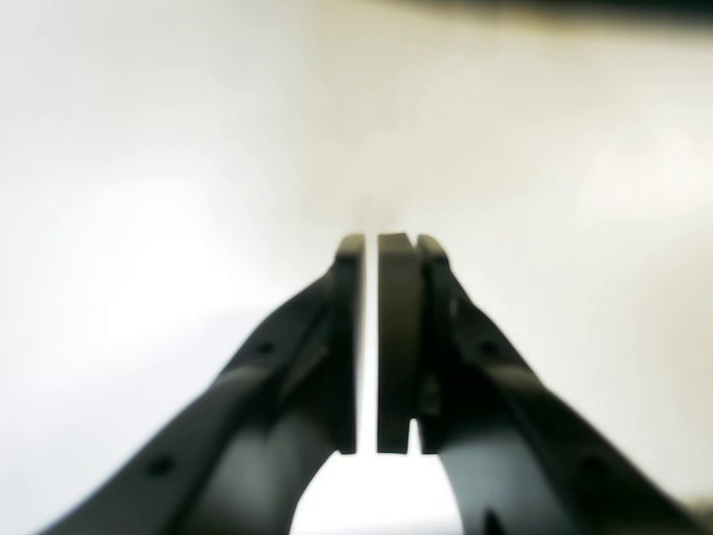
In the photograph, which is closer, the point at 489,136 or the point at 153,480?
the point at 153,480

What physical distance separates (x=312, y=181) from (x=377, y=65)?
40 millimetres

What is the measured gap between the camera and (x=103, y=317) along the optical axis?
0.487 ft

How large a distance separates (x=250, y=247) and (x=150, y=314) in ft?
0.111

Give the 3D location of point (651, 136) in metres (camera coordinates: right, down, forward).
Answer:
(0.092, -0.041, 0.157)

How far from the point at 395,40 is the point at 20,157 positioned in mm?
113

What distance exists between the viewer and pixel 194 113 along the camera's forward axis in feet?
0.504

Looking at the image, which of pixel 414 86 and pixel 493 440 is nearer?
pixel 493 440

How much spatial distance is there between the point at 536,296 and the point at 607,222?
0.106 ft

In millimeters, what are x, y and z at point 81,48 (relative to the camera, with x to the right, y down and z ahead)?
(-79, -63, 155)

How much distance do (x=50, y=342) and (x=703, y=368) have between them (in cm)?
19.5

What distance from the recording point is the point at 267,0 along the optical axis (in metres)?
0.157

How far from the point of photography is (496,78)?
157 mm

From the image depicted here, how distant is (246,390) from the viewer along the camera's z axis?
74 mm

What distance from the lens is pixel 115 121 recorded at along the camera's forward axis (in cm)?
15.3

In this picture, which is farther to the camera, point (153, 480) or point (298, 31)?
point (298, 31)

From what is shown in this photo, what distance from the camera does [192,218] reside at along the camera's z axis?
15.1cm

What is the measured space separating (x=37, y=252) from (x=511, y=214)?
13.8 centimetres

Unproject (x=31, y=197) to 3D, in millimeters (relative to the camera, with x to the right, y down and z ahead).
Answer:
(-91, -20, 151)

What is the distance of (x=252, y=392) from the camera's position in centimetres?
7.3

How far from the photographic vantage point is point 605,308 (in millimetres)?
153
